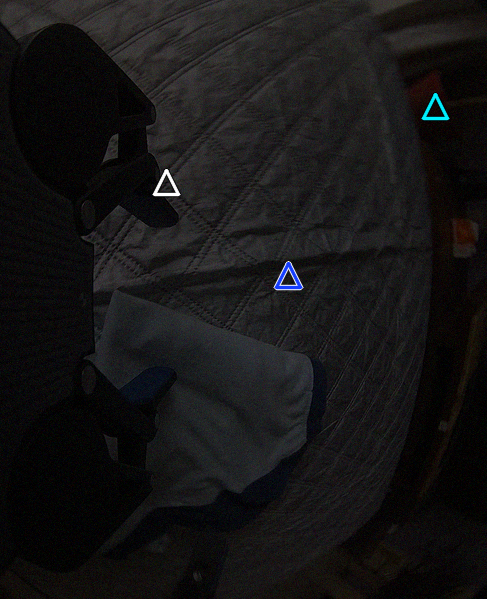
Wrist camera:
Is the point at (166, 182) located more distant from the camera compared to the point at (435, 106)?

No

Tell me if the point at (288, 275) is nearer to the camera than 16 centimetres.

No

